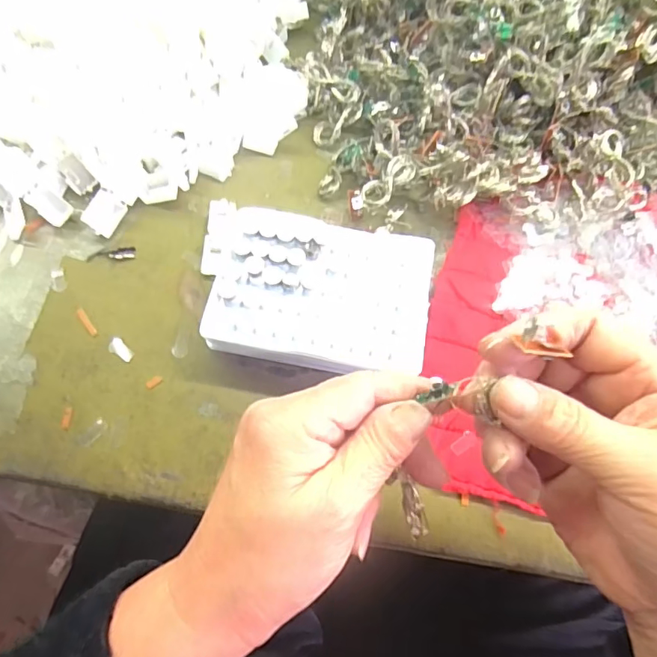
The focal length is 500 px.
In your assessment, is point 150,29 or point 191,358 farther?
point 150,29

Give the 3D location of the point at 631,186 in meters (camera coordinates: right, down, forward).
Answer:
(0.225, -0.106, 0.369)

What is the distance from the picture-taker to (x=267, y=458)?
0.589 feet

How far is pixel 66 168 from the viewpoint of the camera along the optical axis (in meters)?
0.356

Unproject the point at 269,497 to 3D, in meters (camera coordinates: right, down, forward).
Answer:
(-0.021, 0.060, 0.175)

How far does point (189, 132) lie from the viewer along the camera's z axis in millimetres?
378

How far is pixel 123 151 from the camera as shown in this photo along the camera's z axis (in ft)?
1.184

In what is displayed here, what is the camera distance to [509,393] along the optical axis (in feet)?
0.601

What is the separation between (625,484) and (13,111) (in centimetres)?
43.2

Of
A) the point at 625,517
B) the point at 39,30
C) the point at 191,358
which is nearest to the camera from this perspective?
the point at 625,517

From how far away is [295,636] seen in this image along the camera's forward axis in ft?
1.251

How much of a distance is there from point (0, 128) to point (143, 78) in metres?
0.108

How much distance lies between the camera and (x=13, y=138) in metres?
0.351

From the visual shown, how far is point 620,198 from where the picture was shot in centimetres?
36.8

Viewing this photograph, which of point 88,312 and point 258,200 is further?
point 258,200

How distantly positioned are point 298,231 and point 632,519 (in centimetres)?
23.3

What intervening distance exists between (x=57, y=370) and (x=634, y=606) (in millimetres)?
318

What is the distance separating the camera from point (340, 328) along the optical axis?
29.9cm

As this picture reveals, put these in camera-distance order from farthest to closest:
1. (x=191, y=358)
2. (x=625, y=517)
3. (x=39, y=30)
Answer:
(x=39, y=30) > (x=191, y=358) > (x=625, y=517)

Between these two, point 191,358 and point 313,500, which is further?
point 191,358

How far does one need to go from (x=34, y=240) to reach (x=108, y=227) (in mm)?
53

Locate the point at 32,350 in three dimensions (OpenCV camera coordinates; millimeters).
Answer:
(-186, 14, 312)

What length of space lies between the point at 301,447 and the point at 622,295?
0.900ft
